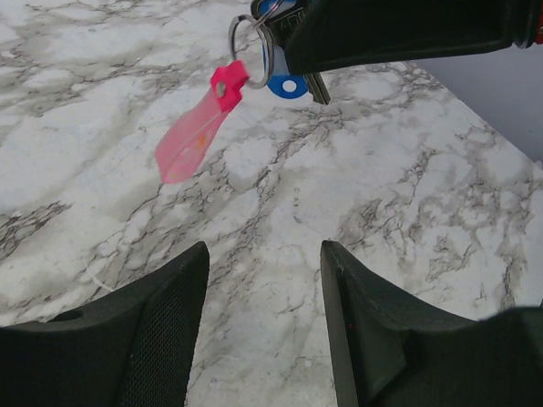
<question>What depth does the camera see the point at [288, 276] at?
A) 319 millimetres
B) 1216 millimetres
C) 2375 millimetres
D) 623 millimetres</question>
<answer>A)</answer>
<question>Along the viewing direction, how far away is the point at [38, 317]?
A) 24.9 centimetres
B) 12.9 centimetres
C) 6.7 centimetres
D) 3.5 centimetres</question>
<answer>A)</answer>
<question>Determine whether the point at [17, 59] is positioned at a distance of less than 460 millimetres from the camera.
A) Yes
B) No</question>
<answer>A)</answer>
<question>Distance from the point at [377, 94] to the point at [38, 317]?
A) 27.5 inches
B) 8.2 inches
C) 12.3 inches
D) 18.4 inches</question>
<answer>D)</answer>
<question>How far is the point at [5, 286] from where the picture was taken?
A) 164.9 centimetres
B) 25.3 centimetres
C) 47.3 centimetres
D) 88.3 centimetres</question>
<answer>B)</answer>
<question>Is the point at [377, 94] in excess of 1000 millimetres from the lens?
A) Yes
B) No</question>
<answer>B)</answer>
